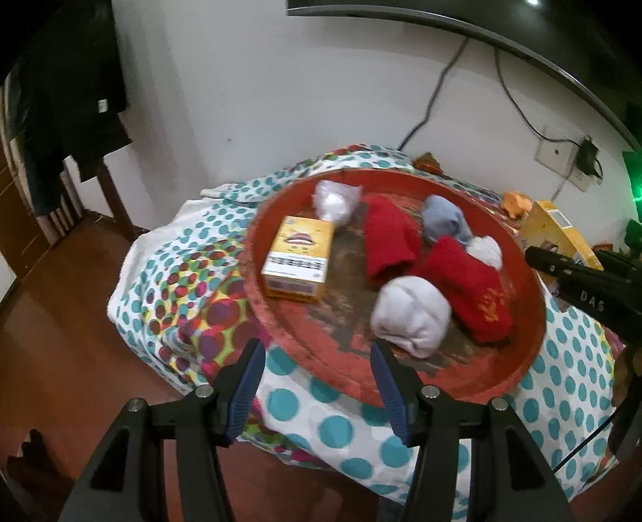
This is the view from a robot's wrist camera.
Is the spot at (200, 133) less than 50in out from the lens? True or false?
True

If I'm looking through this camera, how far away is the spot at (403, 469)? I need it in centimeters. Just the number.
12.5

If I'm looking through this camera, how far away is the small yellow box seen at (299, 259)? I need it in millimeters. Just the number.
210

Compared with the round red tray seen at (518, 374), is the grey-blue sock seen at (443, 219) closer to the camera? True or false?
False

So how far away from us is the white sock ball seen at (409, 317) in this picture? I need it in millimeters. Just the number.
166

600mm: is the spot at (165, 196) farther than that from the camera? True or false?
True

